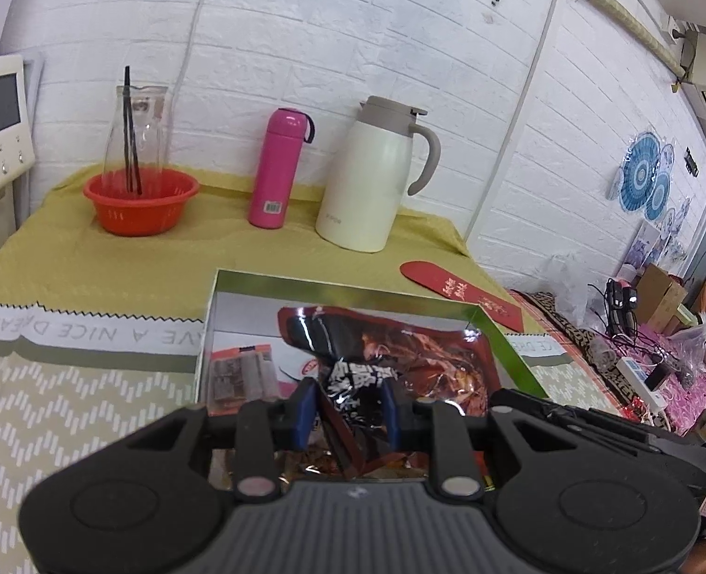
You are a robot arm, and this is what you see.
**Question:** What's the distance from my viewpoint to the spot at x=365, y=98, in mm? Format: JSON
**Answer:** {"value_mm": 570}

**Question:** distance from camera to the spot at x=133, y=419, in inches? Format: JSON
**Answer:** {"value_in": 8.1}

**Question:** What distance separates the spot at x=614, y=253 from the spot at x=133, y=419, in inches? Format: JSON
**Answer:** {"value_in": 57.1}

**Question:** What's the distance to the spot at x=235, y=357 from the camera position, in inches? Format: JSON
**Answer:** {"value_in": 10.8}

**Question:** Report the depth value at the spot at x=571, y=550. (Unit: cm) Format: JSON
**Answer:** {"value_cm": 3.5}

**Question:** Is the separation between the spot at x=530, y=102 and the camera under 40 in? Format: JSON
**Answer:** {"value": true}

